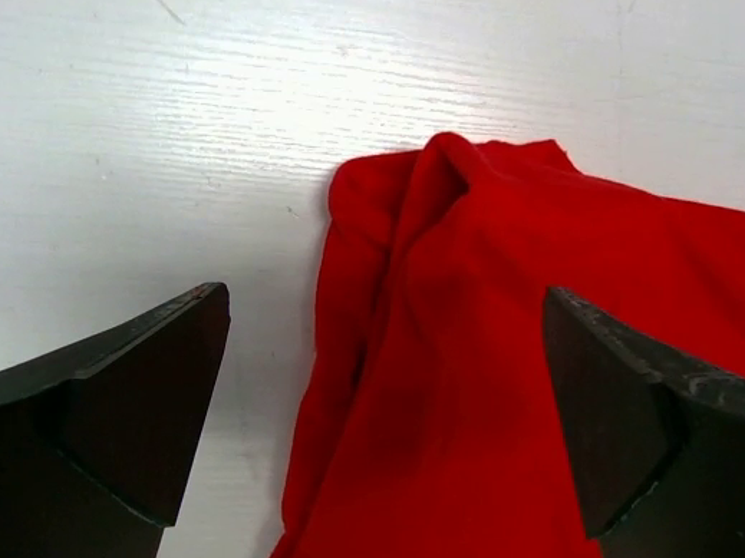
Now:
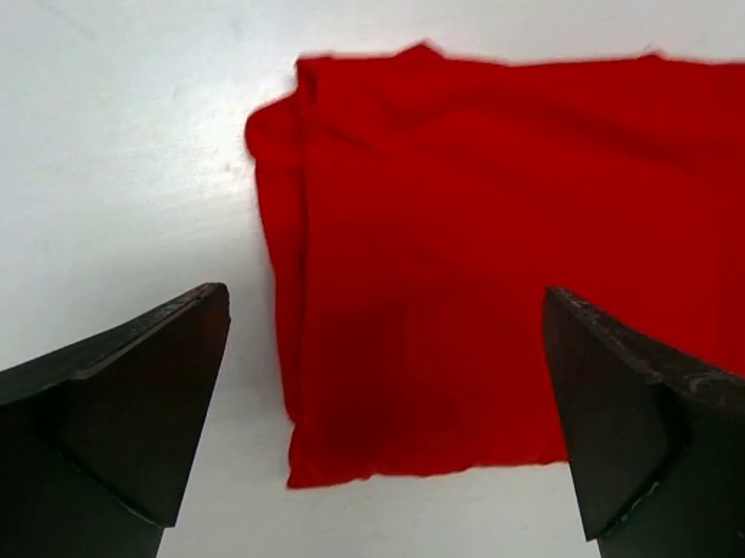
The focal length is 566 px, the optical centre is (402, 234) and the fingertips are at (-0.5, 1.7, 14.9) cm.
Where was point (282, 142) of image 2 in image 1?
[371, 206]
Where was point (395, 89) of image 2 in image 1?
[512, 182]
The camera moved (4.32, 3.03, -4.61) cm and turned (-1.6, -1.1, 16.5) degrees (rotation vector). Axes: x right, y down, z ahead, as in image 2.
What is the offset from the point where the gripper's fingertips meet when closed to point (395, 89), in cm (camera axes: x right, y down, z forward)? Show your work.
In image 1: (512, 182)
Lens distortion: small
Corrected for the turn = (512, 182) rotated by (1.6, 1.1, -16.5) degrees = (502, 135)
Shift in x = 502 - 395 = 107 px
Pixels from centre = 502 - 402 = 100 px
Depth = (focal length * move right - pixels from centre * move ahead) / shift = (566 * 4.32 - 100 * (-4.61)) / 107 = (2445.12 - (-461)) / 107 = 2906.12 / 107 = 27.2 cm
Right of the camera = (x - centre x) * depth / focal length = (395 - 402) * 27.2 / 566 = -0.3 cm
Down from the camera = (y - centre y) * depth / focal length = (89 - 234) * 27.2 / 566 = -7.0 cm
Offset = (right, down, depth) - fingertips = (-0.3, -7.0, 27.2) - (-0.5, 1.7, 14.9) = (0.2, -8.7, 12.3) cm
Would closing now pinch that exact spot? no
